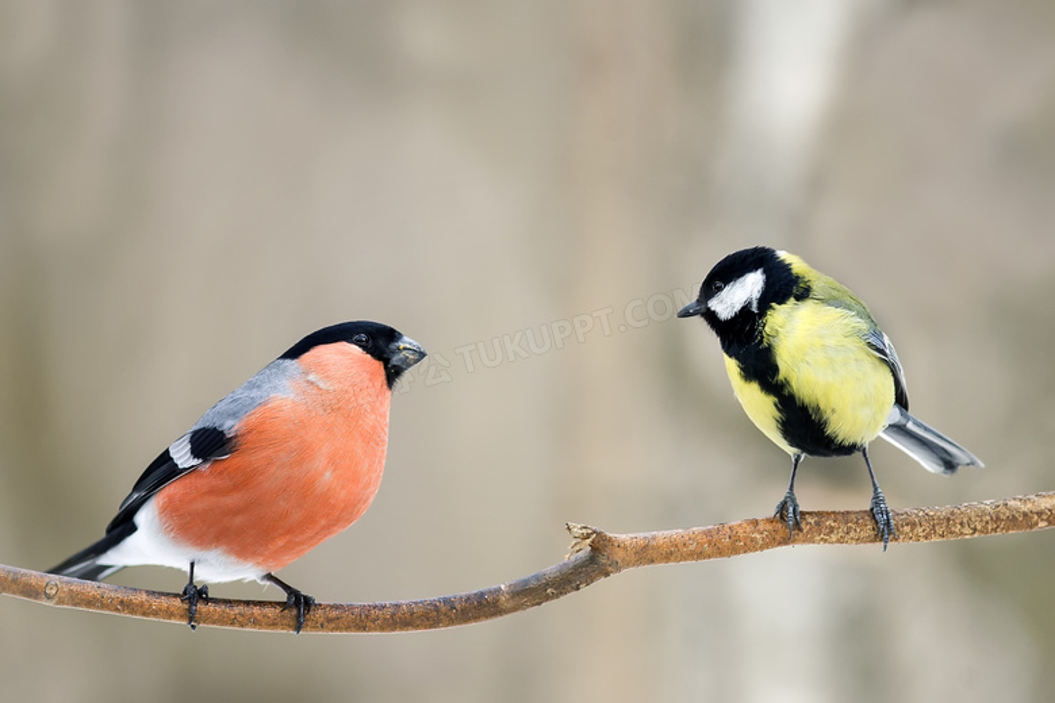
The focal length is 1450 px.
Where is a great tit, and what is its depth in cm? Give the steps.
Pixel: (813, 371)
Edge pixels: (718, 262), (946, 473)
Size in pixels = sqrt((946 - 718)^2 + (473 - 262)^2) = 311 px
Physical size: about 10.2 cm
Depth = focal length * physical size / size in pixels = 1450 * 10.2 / 311 = 47.6 cm
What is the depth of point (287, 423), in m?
0.45
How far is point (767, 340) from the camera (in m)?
0.47
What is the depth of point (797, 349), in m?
0.47
